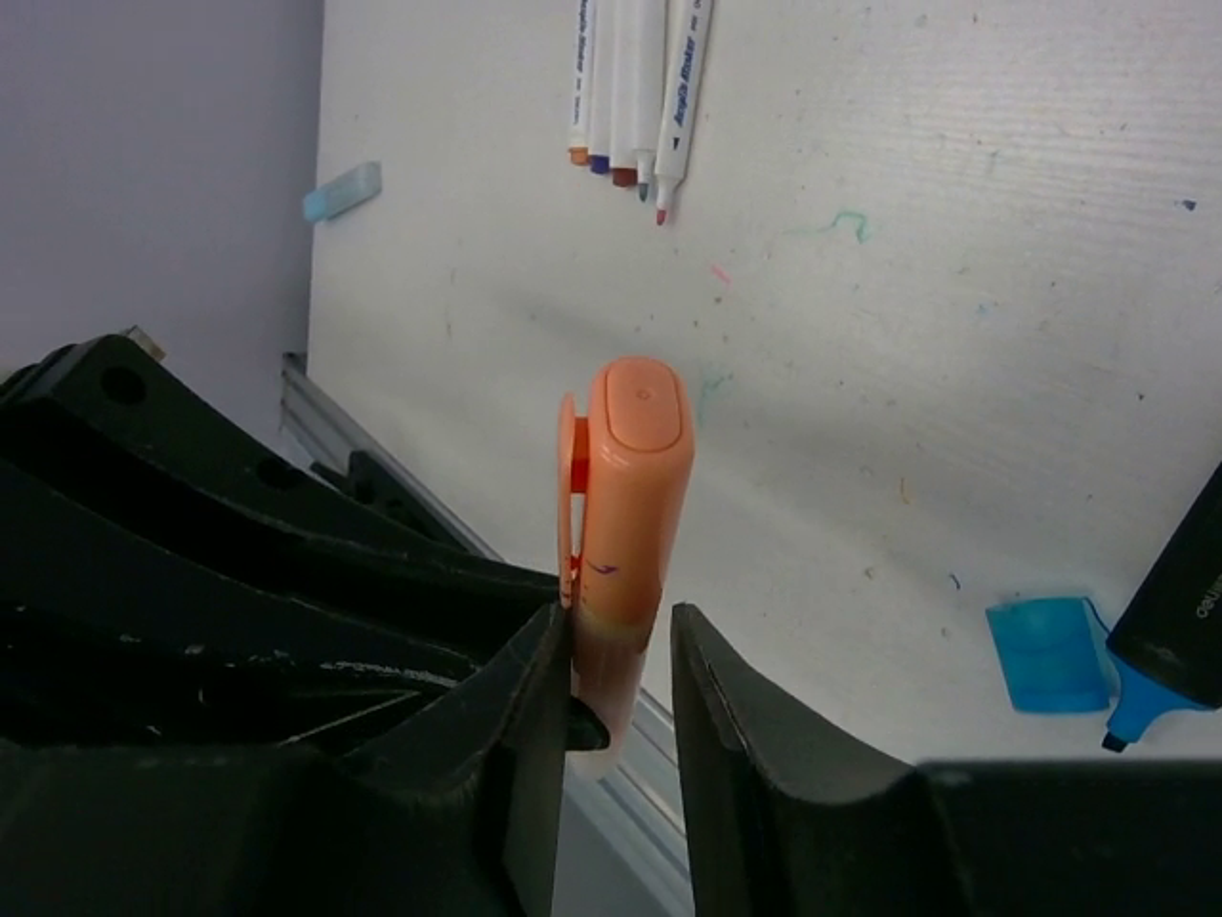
Question: How far off is the pale blue marker at pixel x=358, y=182 from the blue cap at pixel x=1041, y=635 (inches)?
Answer: About 20.7in, straight-line.

Question: How much is the width of the blue cap at pixel x=1041, y=635 (inches)?
Answer: The blue cap at pixel x=1041, y=635: about 1.0in.

Question: What's the z-distance of the blue cap at pixel x=1041, y=635 from the camera (inches)?
Answer: The camera is 8.4in from the blue cap at pixel x=1041, y=635.

Question: I want to know how far the pale blue marker at pixel x=358, y=182 is from the camera. Answer in inches.
Answer: I'd say 21.5in.

